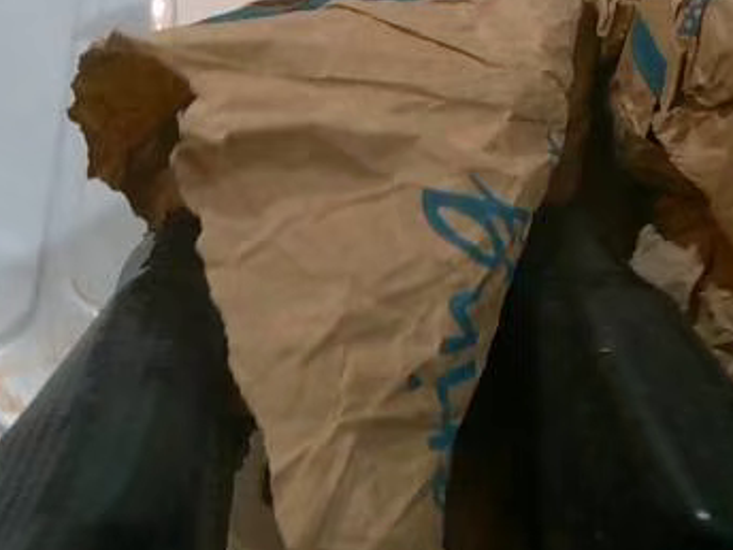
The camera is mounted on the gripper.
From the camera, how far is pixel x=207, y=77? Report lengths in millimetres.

76 millimetres.

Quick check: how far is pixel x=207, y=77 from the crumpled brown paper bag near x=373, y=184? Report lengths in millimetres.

18 millimetres.

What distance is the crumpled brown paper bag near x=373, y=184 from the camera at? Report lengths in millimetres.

72 millimetres.

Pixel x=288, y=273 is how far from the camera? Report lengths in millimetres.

67 millimetres.

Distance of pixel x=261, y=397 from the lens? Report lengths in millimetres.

63 millimetres.

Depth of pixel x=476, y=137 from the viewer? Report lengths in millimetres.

79 millimetres.

